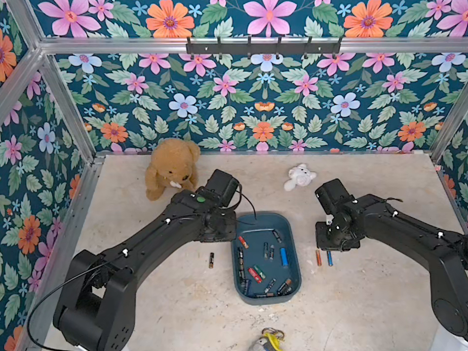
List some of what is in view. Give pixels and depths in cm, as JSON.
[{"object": "teal plastic storage box", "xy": [266, 252], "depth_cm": 98.2}, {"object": "small white plush bunny", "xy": [299, 175], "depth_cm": 112.0}]
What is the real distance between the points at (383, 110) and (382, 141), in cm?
13.3
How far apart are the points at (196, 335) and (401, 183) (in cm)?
77.0
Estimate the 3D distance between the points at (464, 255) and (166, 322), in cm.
66.0
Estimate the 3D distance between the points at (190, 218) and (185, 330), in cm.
39.4
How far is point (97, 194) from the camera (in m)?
1.13
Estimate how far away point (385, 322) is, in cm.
87.8
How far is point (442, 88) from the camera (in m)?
1.08
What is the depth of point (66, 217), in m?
1.13
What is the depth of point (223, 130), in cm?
119.6
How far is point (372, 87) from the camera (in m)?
1.07
